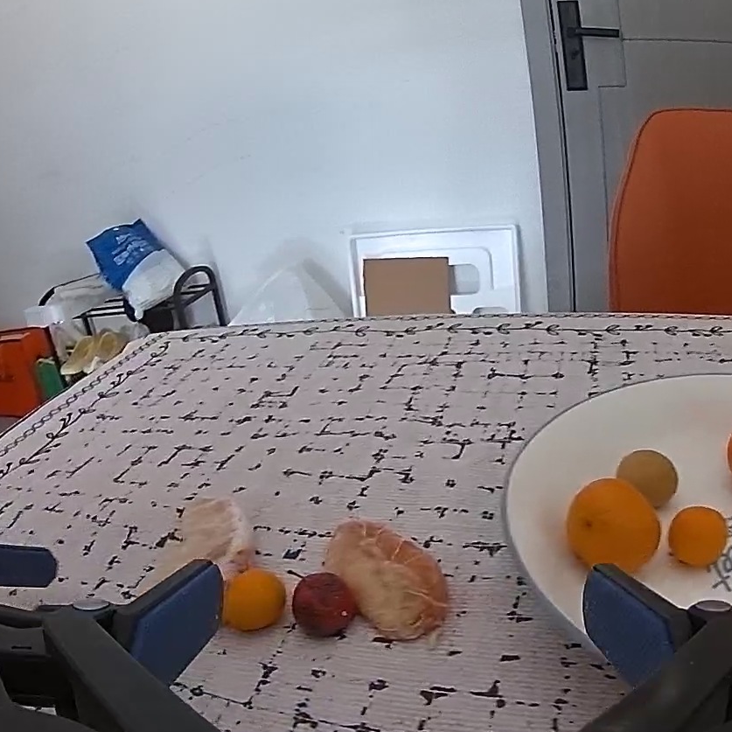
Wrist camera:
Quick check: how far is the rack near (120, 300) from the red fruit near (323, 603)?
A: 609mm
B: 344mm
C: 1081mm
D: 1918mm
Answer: D
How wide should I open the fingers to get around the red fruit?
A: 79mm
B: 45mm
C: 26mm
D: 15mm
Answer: C
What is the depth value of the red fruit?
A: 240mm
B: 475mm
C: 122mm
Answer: A
